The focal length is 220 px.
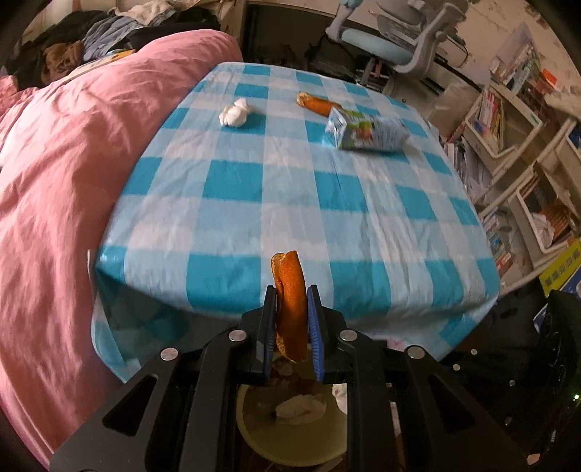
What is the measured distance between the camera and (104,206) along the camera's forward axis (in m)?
0.16

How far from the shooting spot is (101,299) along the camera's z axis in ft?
0.44

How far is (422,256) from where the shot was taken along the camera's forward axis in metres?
0.21

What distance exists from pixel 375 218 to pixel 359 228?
27 mm

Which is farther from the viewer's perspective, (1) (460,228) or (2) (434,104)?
(2) (434,104)

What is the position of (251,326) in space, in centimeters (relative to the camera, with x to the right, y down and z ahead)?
(-1.5, 3.7, 8.6)

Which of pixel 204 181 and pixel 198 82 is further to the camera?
pixel 198 82

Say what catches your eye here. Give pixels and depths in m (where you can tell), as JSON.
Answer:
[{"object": "checked table", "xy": [291, 203], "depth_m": 0.209}, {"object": "white tissue ball", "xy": [235, 113], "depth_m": 0.245}, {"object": "orange peel", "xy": [289, 305], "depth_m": 0.110}, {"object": "flattened drink carton", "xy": [366, 131], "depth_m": 0.256}, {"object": "blue office chair", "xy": [392, 40]}, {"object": "pale yellow bin", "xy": [291, 439]}]

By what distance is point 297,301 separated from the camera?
0.363 ft

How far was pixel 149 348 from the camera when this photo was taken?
15.3 cm

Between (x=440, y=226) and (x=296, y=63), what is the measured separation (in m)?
1.36

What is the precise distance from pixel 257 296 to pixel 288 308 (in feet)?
0.18

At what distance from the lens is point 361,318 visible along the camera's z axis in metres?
0.18

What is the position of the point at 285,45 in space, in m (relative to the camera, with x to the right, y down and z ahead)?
(-0.023, -1.264, 1.080)

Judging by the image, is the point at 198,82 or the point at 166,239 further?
the point at 198,82

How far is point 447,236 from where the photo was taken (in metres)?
0.23

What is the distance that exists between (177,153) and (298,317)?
0.21 metres

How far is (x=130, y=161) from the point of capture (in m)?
0.19
